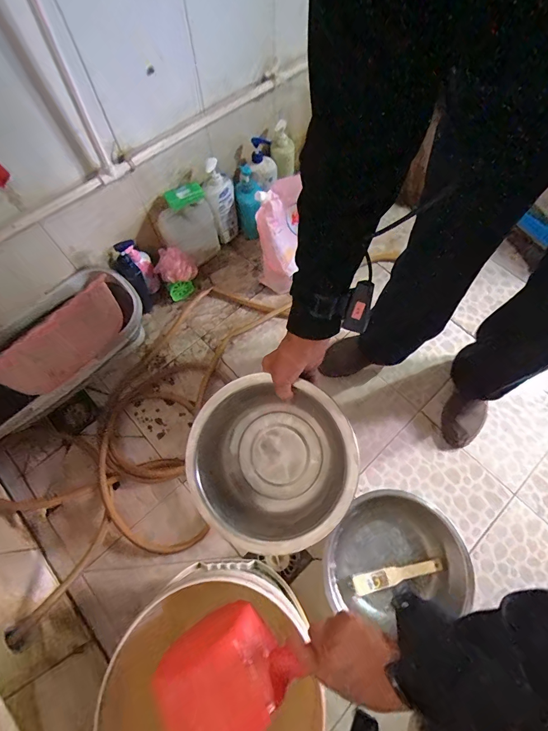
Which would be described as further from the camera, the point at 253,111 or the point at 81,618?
the point at 253,111

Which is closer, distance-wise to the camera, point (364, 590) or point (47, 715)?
point (47, 715)

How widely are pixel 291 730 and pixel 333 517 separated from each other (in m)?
0.298

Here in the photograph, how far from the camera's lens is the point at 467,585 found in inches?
29.97

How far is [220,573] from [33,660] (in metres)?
0.403

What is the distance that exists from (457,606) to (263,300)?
3.031ft

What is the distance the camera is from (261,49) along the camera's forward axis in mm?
908

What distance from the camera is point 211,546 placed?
2.737 ft

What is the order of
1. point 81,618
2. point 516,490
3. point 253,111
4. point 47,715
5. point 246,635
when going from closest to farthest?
point 246,635
point 47,715
point 81,618
point 516,490
point 253,111

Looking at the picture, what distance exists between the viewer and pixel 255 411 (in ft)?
2.240

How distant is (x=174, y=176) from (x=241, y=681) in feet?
3.543

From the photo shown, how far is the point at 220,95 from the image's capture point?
0.914 metres

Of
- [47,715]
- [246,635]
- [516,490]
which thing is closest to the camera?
[246,635]

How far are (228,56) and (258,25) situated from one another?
0.104m

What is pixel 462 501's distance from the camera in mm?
899

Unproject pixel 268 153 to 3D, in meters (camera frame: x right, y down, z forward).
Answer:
(-0.017, -0.688, 1.138)

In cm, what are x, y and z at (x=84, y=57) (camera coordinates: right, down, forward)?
(-33.3, -54.1, 61.8)

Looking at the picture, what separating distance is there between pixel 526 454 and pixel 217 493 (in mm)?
837

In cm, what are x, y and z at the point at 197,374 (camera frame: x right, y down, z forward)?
(-22.3, 2.5, 102.8)

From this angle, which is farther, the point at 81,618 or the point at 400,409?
the point at 400,409

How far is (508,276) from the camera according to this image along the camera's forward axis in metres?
1.144

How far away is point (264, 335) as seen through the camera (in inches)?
42.65

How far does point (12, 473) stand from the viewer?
0.881m
